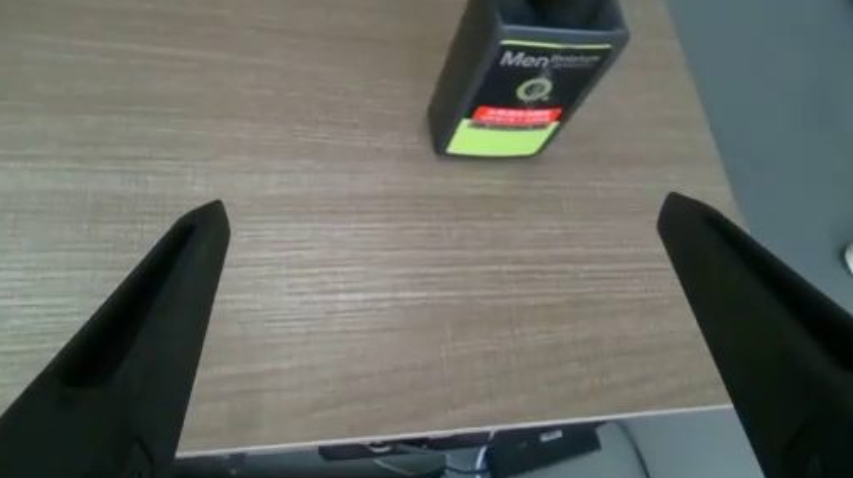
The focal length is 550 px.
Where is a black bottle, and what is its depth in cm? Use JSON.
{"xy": [540, 41], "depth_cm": 22.6}
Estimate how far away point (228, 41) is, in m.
0.315
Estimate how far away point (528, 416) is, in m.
0.263
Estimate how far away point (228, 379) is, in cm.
24.3
